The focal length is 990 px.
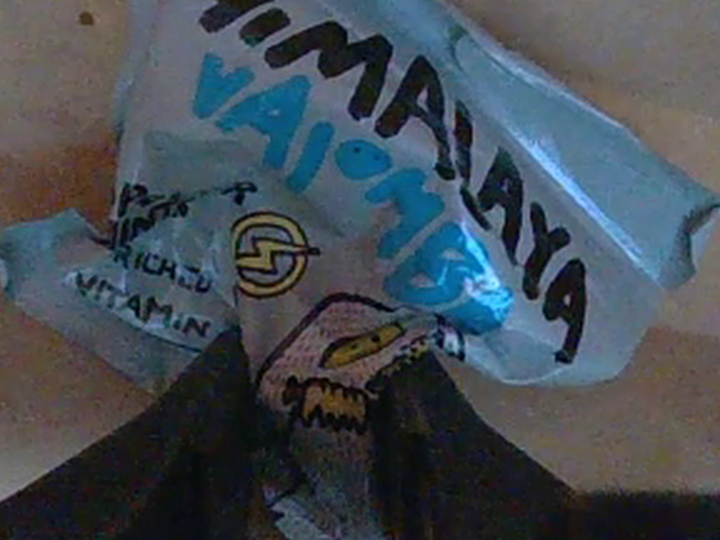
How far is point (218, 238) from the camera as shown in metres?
0.14

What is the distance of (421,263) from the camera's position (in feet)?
0.45

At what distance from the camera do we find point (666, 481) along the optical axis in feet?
0.54

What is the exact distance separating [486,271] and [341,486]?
1.41 inches

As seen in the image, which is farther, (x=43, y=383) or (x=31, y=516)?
(x=43, y=383)

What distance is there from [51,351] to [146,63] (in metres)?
0.05

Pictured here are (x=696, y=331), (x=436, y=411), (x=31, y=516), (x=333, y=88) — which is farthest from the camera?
(x=696, y=331)

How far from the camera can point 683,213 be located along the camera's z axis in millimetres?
147

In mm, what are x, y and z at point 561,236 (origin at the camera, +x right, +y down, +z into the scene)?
(29, -5, 143)

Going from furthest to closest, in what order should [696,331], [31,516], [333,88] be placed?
[696,331], [333,88], [31,516]

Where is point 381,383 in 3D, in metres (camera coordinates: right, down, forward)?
(0.003, 0.015, 0.129)

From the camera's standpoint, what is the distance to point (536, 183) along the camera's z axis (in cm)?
14.1

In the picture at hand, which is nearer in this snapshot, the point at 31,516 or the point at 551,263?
the point at 31,516

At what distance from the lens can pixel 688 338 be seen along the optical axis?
0.571 ft

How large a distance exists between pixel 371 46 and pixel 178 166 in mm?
31

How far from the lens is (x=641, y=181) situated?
14.5 cm

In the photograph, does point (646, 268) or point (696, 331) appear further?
point (696, 331)

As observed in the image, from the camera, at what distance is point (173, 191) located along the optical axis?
13.6 centimetres

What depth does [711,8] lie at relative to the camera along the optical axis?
13.9 cm

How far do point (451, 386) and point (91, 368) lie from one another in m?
0.06

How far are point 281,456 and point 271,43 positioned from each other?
0.182 feet

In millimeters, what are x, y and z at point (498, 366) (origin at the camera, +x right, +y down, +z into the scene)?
(20, 14, 143)

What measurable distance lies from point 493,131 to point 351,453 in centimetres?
4.9
